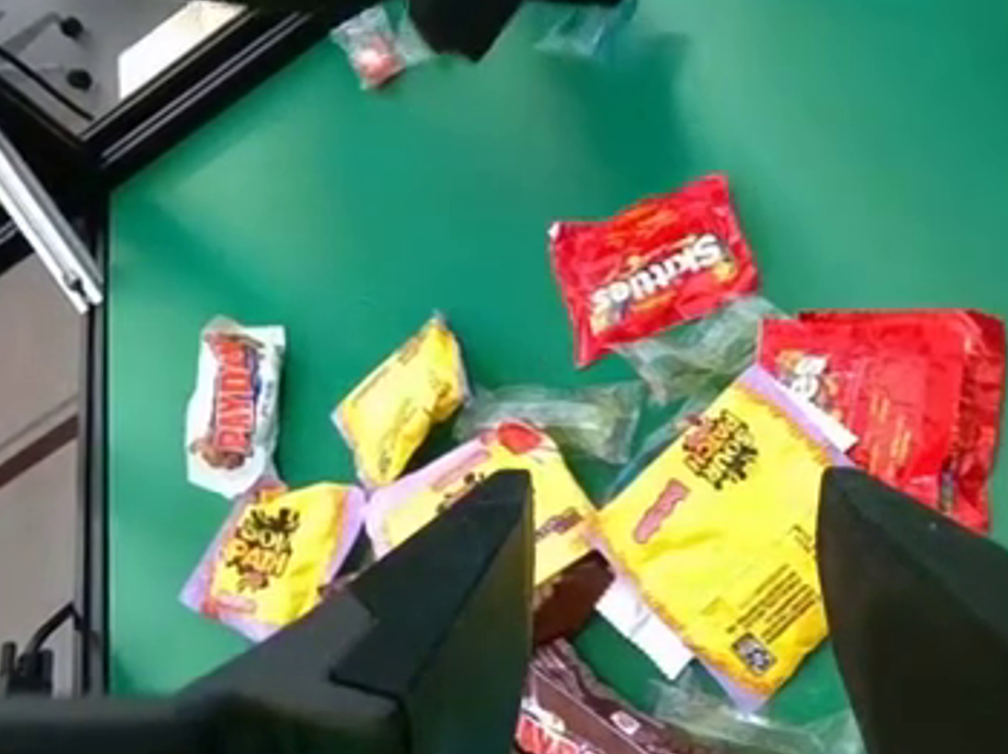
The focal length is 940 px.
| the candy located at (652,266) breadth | 8.0 centimeters |
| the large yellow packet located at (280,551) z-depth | 38.7 centimeters |
